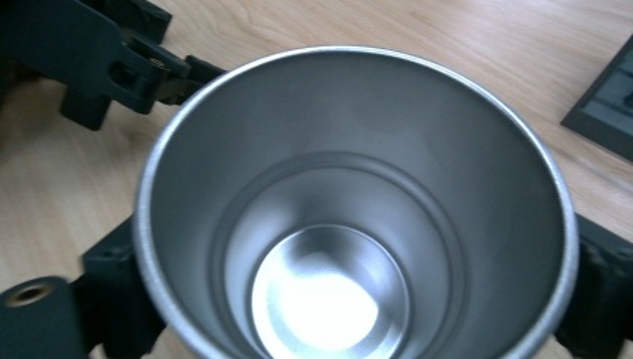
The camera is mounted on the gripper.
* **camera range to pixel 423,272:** 0.099 meters
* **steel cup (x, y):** 351,217
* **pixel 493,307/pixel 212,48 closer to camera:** Pixel 493,307
